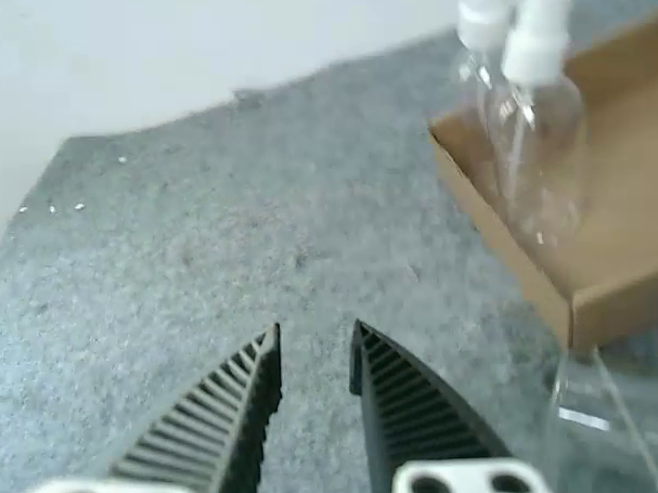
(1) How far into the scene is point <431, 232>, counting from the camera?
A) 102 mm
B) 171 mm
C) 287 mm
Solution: C
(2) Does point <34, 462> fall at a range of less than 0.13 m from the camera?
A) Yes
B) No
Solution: B
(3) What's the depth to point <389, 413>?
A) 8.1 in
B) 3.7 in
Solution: B
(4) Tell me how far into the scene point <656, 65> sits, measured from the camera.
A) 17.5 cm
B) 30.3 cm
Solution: B
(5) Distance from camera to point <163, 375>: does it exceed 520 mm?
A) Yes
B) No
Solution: B
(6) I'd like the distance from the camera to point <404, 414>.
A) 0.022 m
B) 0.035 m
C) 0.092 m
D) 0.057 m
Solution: C
